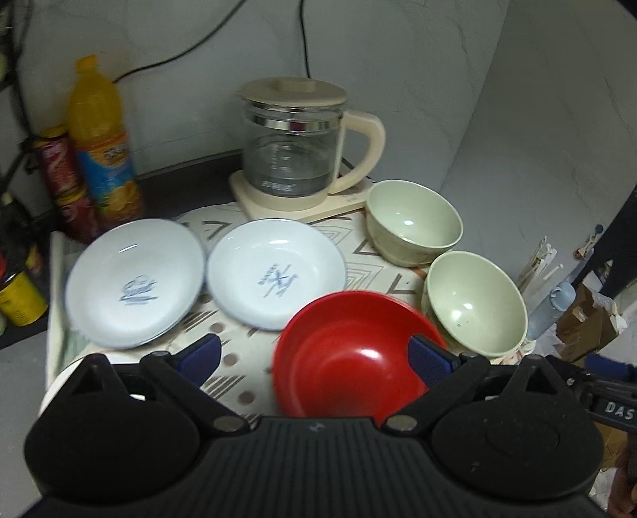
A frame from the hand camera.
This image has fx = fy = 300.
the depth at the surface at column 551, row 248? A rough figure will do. Depth: 60 cm.
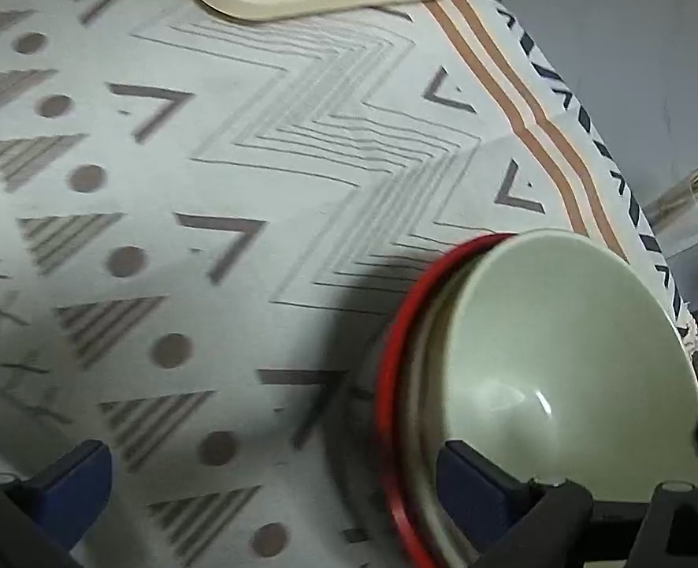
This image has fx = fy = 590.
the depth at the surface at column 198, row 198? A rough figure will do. Depth: 27 cm.
